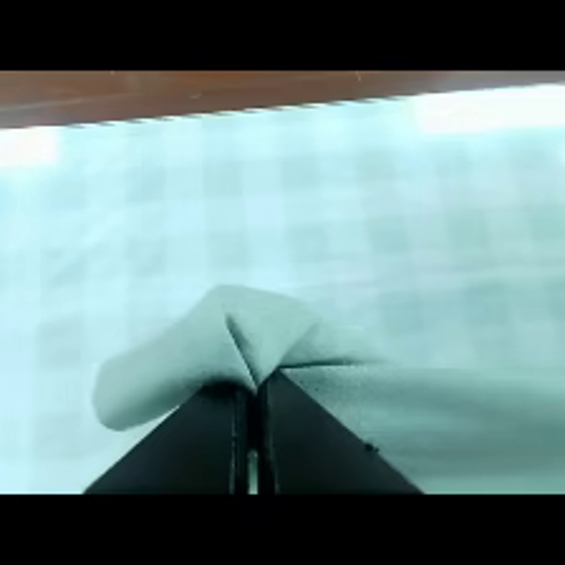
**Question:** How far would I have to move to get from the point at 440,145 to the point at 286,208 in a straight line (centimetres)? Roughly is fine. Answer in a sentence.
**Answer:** The real-world distance between the point at 440,145 and the point at 286,208 is approximately 17 centimetres.

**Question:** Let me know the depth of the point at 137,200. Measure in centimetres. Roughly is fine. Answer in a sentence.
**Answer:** As far as I can tell, the point at 137,200 is 58 centimetres from the camera.

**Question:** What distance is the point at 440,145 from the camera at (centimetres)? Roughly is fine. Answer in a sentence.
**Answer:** In camera coordinates, the point at 440,145 has a depth of 60 centimetres.

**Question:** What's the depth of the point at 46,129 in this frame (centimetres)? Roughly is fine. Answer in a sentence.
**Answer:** The z-distance from the camera to the point at 46,129 is 61 centimetres.

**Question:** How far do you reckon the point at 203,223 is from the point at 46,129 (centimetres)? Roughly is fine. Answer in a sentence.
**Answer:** Measured point to point, the point at 203,223 and the point at 46,129 are 19 centimetres apart.

